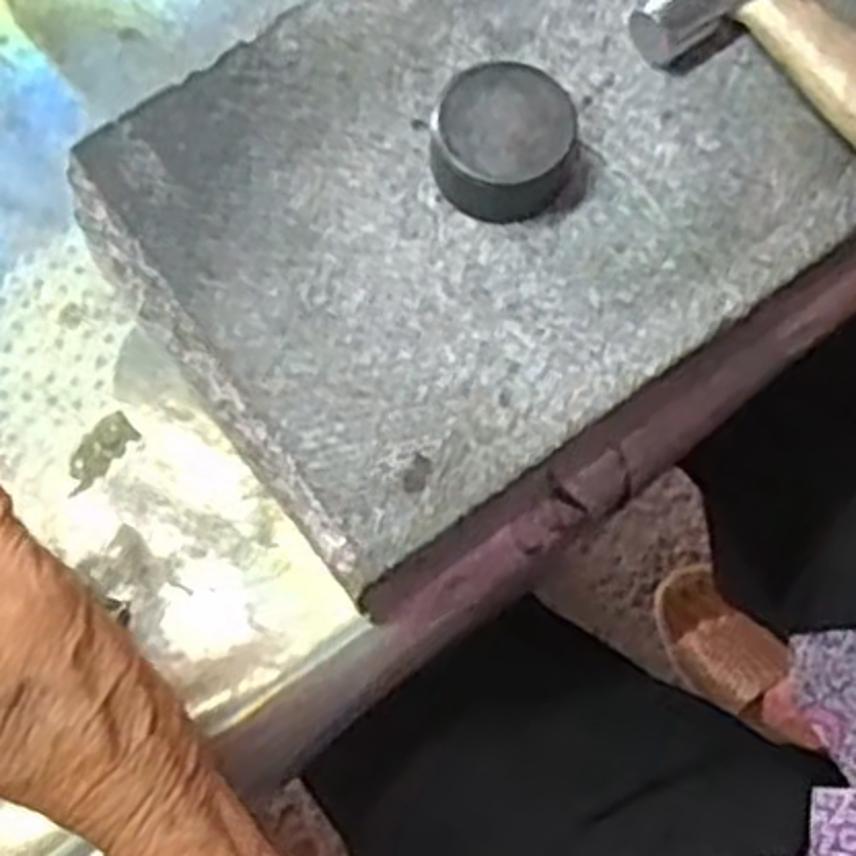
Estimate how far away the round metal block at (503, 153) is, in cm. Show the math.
Opposite edges: (503, 61), (503, 225)
Actual size ≈ 4.5 cm
Apparent size = 225 − 61 = 164 px
Focal length ≈ 1230 px
Depth = focal length × actual size / apparent size = 1230 × 4.5 / 164 = 33.8 cm
